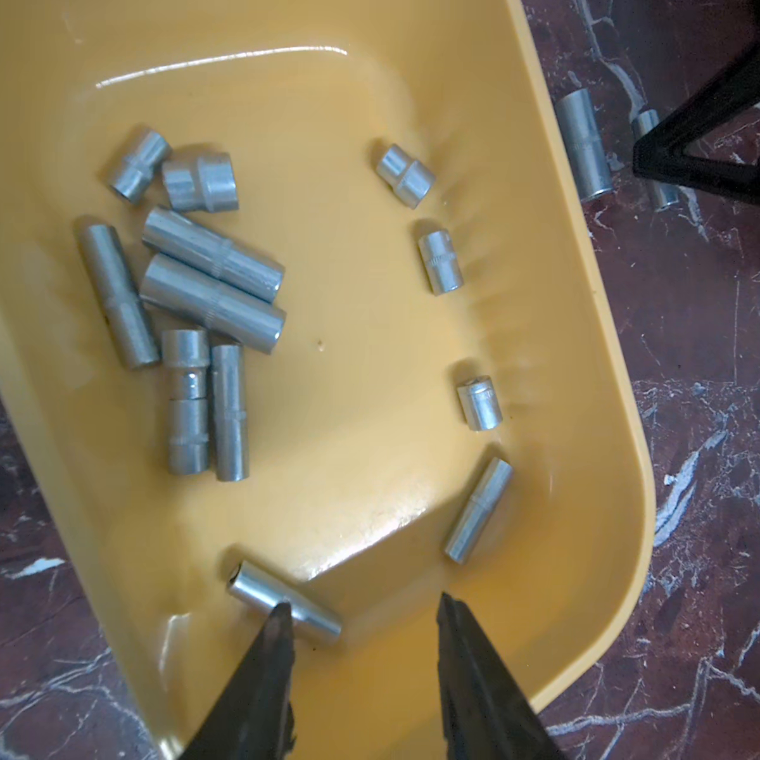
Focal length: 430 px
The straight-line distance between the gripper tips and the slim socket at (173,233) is 12.7 cm.
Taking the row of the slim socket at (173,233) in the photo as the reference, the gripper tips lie below it.
